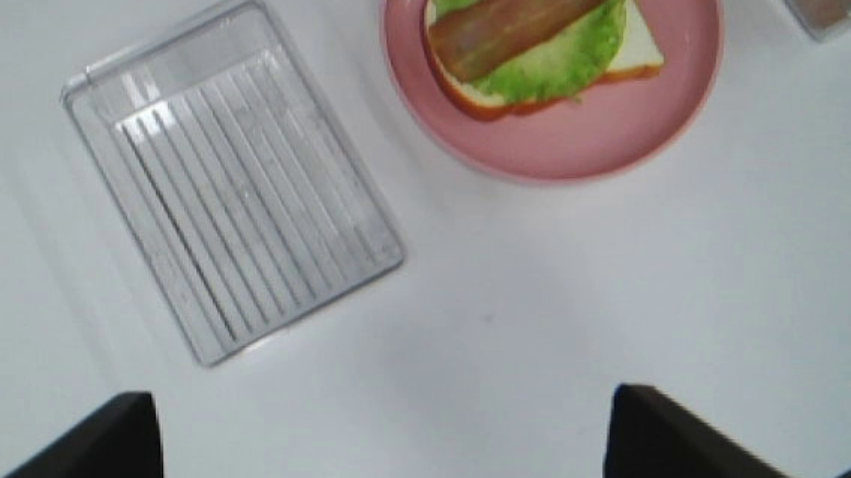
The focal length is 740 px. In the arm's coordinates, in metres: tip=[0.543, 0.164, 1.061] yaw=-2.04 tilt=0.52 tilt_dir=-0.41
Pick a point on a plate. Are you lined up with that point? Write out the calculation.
Plate: at (618, 125)
Going straight down, the gripper lands at: (385, 383)
Error right in the image ≈ 0.145 m
Error up in the image ≈ 0.162 m
Image right, in the arm's axes = (cos(yaw), sin(yaw)) = (cos(-2.04), sin(-2.04)) = (-0.452, -0.892)
Image up, in the arm's axes = (-sin(yaw), cos(yaw)) = (0.892, -0.452)
Move = error right × image right + error up × image up = 0.145 × (-0.452, -0.892) + 0.162 × (0.892, -0.452) = (0.079, -0.203) m
Goal = tip + move = (0.543, 0.164) + (0.079, -0.203) = (0.622, -0.039) m
Length of the move = √(0.079² + (-0.203)²) = 0.218 m
Lined up (within 0.02 m)? 0.218 ≥ 0.02, so no
